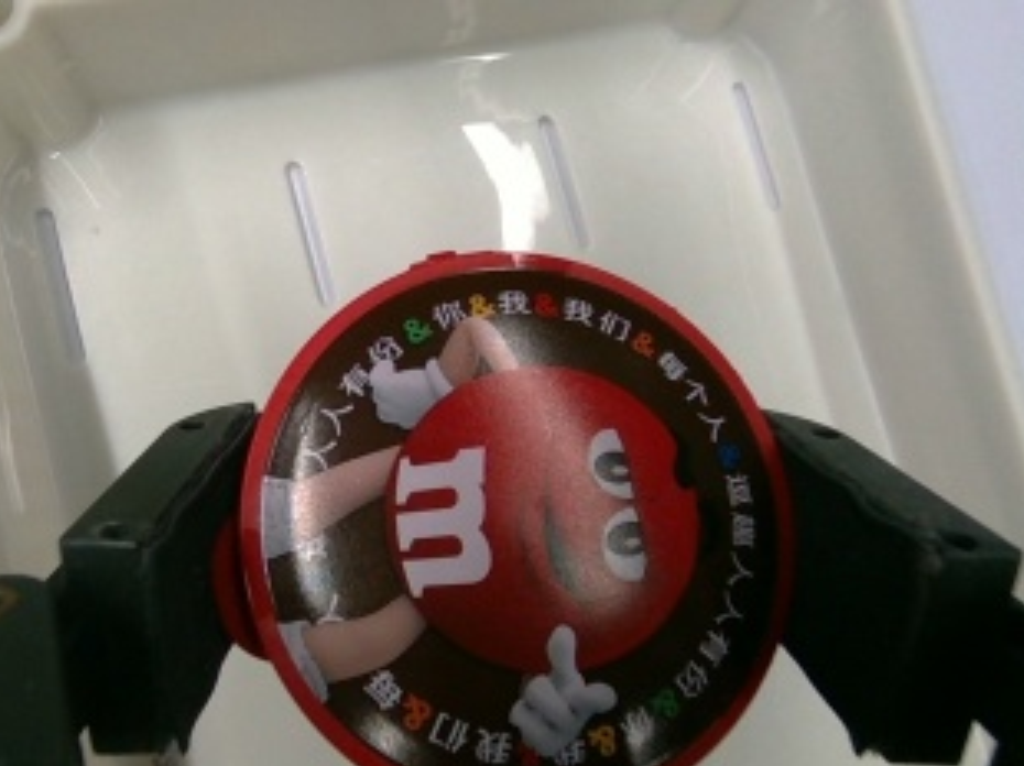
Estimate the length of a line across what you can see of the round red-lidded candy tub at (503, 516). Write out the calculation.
True size ~ 6.0 cm
Edges: (242, 521), (791, 521)
Apparent size = 791 - 242 = 549 px
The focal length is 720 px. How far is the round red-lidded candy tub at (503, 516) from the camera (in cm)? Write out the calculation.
Depth = focal length * true size / apparent size = 720 * 6.0 / 549 = 7.9 cm
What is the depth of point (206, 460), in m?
0.08
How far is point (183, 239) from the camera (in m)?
0.16
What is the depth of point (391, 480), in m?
0.08
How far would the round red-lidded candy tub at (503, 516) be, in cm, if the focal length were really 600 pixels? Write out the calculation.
Depth = focal length * true size / apparent size = 600 * 6.0 / 549 = 6.6 cm
